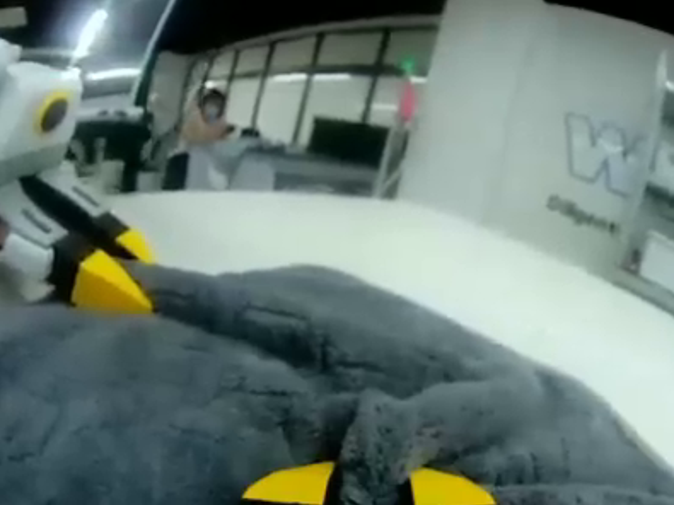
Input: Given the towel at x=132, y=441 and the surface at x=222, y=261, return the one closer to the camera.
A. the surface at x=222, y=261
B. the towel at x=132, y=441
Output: B. the towel at x=132, y=441
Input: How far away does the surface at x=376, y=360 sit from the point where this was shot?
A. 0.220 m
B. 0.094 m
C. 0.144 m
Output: C. 0.144 m
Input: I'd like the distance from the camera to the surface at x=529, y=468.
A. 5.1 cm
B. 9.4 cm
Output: B. 9.4 cm
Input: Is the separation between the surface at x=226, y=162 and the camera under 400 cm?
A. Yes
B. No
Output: A. Yes
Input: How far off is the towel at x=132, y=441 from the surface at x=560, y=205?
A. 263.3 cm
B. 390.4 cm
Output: A. 263.3 cm
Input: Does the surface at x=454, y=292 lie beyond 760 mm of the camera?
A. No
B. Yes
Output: A. No
